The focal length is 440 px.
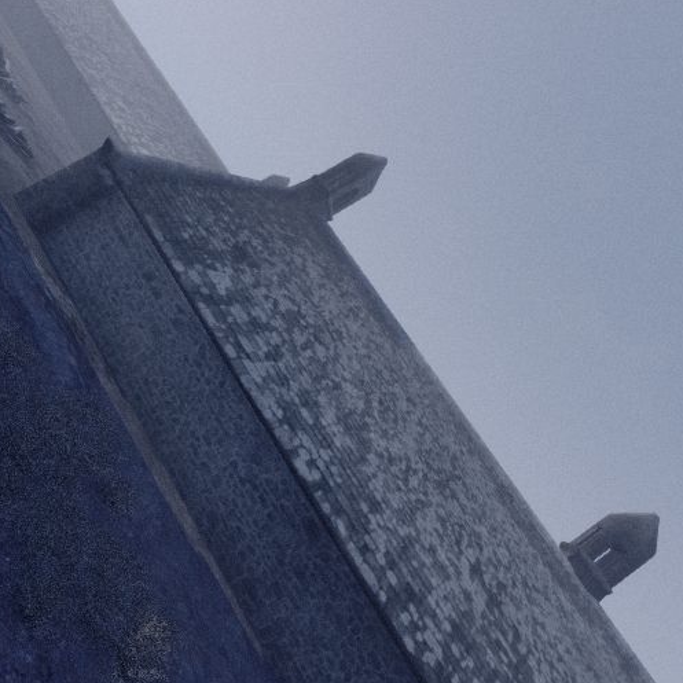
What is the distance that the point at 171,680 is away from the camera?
21.1 feet

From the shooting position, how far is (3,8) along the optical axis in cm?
3721

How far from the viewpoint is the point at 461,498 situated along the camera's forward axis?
14641mm

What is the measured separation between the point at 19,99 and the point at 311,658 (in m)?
27.0

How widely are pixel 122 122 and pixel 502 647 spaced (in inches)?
1580

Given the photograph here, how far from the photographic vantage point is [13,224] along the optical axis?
38.7 ft

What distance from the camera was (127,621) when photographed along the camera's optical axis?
19.6 ft

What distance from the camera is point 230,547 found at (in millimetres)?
10681

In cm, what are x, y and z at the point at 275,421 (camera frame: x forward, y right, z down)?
(1153, -176, 213)

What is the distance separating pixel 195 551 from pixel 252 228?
36.1 feet

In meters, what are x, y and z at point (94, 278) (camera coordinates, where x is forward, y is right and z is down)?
(12.78, -7.15, -1.80)

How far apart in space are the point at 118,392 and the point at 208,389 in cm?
228

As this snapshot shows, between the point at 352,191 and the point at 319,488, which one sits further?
the point at 352,191

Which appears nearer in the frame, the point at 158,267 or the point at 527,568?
the point at 158,267

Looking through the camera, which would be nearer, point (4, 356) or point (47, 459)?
point (47, 459)

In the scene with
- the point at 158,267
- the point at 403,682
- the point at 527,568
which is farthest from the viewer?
the point at 527,568

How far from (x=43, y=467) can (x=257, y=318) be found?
7790 mm

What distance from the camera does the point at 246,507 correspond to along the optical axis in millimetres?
10944

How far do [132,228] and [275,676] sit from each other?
41.0 ft

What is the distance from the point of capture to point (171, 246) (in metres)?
13.1

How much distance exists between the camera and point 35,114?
24331 millimetres

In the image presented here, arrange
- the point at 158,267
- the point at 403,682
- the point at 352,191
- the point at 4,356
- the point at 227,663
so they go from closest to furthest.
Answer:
the point at 4,356 → the point at 227,663 → the point at 403,682 → the point at 158,267 → the point at 352,191

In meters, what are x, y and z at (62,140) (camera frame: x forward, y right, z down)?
(27.62, -17.12, -12.23)
